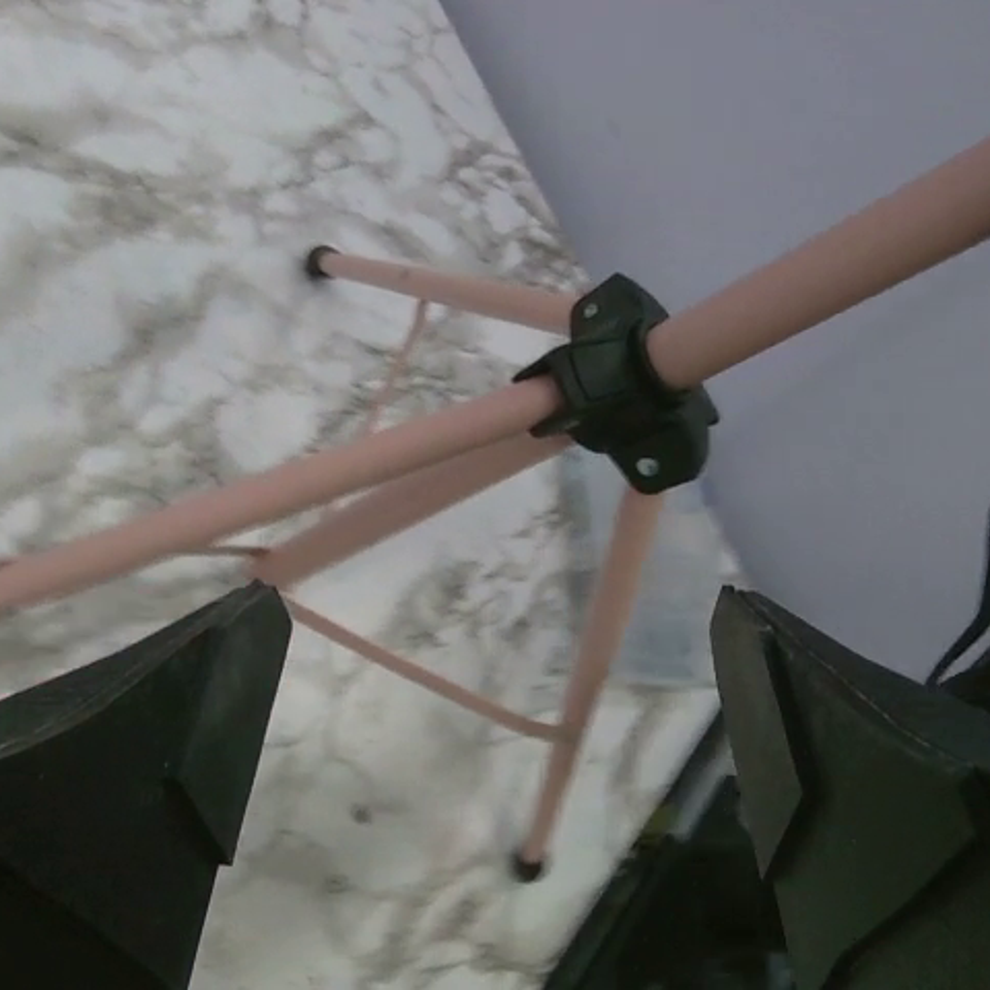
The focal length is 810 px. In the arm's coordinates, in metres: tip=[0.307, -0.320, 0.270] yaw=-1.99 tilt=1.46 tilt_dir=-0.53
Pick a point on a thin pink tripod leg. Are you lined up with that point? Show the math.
Thin pink tripod leg: pixel (638, 514)
Spot straight below the gripper: (52, 798)
Offset right in the picture ≈ 0.089 m
Offset up in the picture ≈ 0.070 m
Picture right, in the arm's axes = (cos(yaw), sin(yaw)) = (cos(-1.99), sin(-1.99)) = (-0.407, -0.913)
Picture up, in the arm's axes = (-sin(yaw), cos(yaw)) = (0.913, -0.407)
Move = offset right × picture right + offset up × picture up = 0.089 × (-0.407, -0.913) + 0.070 × (0.913, -0.407) = (0.028, -0.110) m
New position = tip + move = (0.307, -0.320) + (0.028, -0.110) = (0.335, -0.430) m
Distance to move = √(0.028² + (-0.110)²) = 0.114 m
Lined up (within 0.02 m)? 0.114 ≥ 0.02, so no
